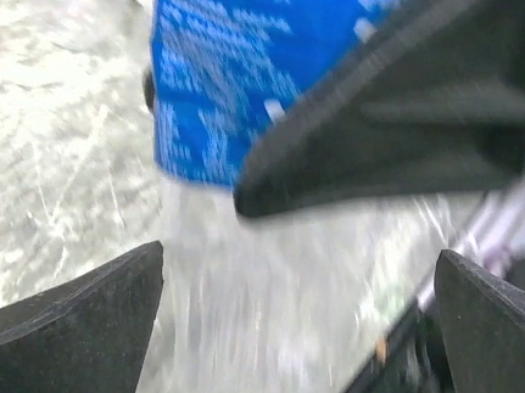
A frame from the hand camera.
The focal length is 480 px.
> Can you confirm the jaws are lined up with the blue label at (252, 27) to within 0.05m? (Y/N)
N
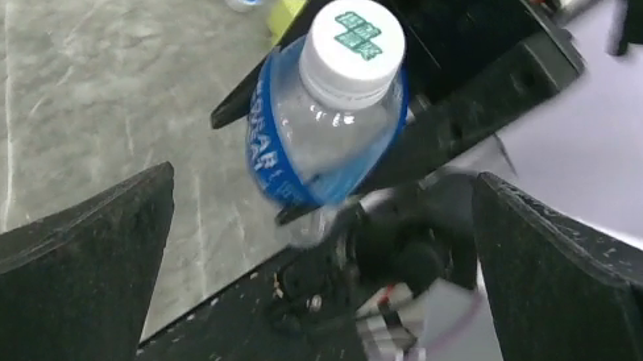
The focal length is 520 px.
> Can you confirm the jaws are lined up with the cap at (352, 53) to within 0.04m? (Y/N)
Y
